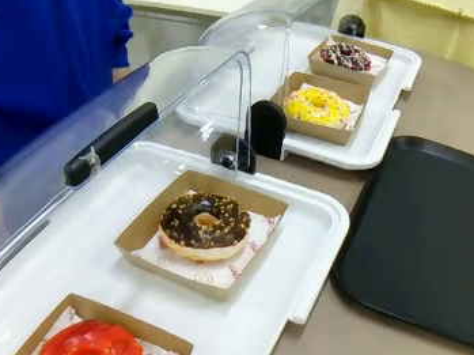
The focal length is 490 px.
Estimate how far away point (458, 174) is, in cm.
63.3
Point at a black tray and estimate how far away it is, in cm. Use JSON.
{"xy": [448, 252], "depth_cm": 53.0}
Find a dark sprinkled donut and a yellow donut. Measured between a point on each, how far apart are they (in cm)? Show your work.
Dark sprinkled donut: at (348, 56), depth ≈ 82.1 cm
Yellow donut: at (321, 106), depth ≈ 68.3 cm
Difference in the image plane ≈ 15.2 cm
Depth difference = 82.1 - 68.3 = 13.8 cm
Total distance = sqrt(difference in the image plane^2 + depth difference^2) = sqrt(15.2^2 + 13.8^2) = 20.5 cm
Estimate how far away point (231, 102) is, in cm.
59.4
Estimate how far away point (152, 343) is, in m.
0.406
